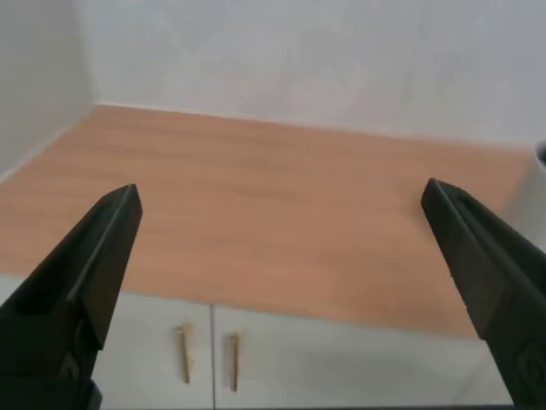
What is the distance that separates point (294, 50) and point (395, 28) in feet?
0.745

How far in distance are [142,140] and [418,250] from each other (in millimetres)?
617

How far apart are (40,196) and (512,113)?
105.9 centimetres

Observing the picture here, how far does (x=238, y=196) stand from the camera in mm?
709

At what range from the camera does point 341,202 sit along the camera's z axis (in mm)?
724

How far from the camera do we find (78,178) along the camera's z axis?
70.7cm

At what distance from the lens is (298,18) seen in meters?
0.868

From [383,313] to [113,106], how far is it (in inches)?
33.90

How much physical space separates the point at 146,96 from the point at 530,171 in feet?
2.847

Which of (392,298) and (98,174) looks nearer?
(392,298)

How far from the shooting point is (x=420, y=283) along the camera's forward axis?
1.855 feet

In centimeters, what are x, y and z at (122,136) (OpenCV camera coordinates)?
(-34.4, -15.7, 86.6)

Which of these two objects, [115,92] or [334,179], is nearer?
[334,179]

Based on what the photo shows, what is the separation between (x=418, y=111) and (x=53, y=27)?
85.2cm

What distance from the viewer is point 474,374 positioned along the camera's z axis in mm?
585

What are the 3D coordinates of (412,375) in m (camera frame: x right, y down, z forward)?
(0.217, 0.266, 0.601)

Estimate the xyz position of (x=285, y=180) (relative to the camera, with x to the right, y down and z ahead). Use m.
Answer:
(0.024, -0.048, 0.770)

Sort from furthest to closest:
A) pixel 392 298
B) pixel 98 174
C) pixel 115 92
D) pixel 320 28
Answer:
pixel 115 92 > pixel 320 28 > pixel 98 174 > pixel 392 298

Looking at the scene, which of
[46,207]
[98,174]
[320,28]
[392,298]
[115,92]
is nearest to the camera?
[392,298]

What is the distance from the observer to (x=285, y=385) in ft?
2.183

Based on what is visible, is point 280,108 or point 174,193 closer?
point 174,193

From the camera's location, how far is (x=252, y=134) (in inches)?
36.95

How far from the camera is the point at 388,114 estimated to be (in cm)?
98.5
